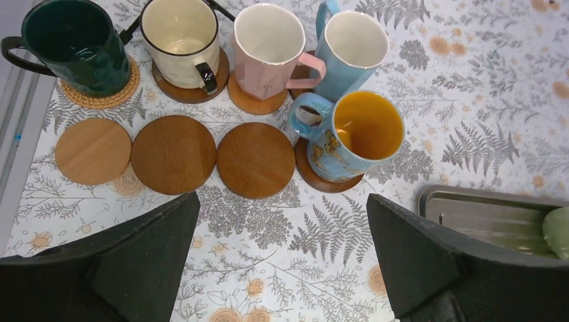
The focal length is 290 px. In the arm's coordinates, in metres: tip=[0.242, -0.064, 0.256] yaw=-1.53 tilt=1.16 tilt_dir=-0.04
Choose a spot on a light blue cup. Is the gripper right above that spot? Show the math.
Light blue cup: at (352, 48)
Where the gripper would land: (250, 229)
Gap right in the image ~ 0.120 m
Gap up in the image ~ 0.229 m
Image right, in the arm's axes = (cos(yaw), sin(yaw)) = (cos(-1.53), sin(-1.53)) = (0.041, -0.999)
Image up, in the arm's axes = (-sin(yaw), cos(yaw)) = (0.999, 0.041)
Move = gap right * image right + gap up * image up = 0.120 * (0.041, -0.999) + 0.229 * (0.999, 0.041) = (0.234, -0.110) m
Target = tip + move = (0.242, -0.064) + (0.234, -0.110) = (0.476, -0.174) m
Distance to move = sqrt(0.234**2 + (-0.110)**2) = 0.259 m
Lined up (within 0.02 m)? 0.259 >= 0.02, so no
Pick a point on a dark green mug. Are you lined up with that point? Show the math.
Dark green mug: at (70, 36)
Where the gripper would land: (250, 229)
Gap right in the image ~ -0.236 m
Gap up in the image ~ 0.229 m
Image right, in the arm's axes = (cos(yaw), sin(yaw)) = (cos(-1.53), sin(-1.53)) = (0.041, -0.999)
Image up, in the arm's axes = (-sin(yaw), cos(yaw)) = (0.999, 0.041)
Move = gap right * image right + gap up * image up = -0.236 * (0.041, -0.999) + 0.229 * (0.999, 0.041) = (0.219, 0.245) m
Target = tip + move = (0.242, -0.064) + (0.219, 0.245) = (0.461, 0.181) m
Distance to move = sqrt(0.219**2 + 0.245**2) = 0.329 m
Lined up (within 0.02 m)? 0.329 >= 0.02, so no
